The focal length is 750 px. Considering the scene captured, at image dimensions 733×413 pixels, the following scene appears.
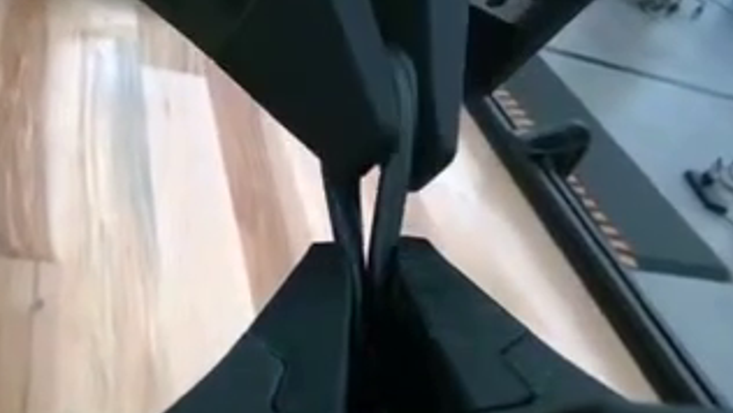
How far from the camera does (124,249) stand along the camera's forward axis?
13.40 inches

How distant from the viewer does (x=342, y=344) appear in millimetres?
75

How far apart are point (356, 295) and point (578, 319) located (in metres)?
0.385

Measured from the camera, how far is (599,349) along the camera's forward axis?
0.445 meters

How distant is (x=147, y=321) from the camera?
1.035 feet

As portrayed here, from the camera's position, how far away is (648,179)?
290.8 cm

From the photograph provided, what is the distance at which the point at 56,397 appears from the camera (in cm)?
27.0

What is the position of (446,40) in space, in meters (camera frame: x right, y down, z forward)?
(0.013, -0.028, 0.125)

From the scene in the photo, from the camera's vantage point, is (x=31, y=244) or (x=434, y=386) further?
(x=31, y=244)

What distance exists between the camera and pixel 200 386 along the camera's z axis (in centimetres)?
6.5

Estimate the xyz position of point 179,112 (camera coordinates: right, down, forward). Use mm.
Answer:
(-114, -57, 443)

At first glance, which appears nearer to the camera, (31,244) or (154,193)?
(31,244)

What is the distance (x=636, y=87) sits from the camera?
3.662m

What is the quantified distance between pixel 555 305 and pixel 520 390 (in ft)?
1.326

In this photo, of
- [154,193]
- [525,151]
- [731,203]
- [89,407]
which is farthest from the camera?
[731,203]

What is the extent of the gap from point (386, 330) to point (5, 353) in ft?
0.766

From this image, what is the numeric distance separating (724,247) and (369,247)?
9.562 feet

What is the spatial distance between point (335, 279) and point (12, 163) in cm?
31.0

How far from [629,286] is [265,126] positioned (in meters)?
0.243

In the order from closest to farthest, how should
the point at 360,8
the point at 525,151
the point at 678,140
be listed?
the point at 360,8 < the point at 525,151 < the point at 678,140

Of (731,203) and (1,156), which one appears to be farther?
(731,203)

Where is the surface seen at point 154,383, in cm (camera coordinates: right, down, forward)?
(-8.4, 7.0, 29.5)

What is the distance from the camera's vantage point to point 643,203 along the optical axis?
275.6cm
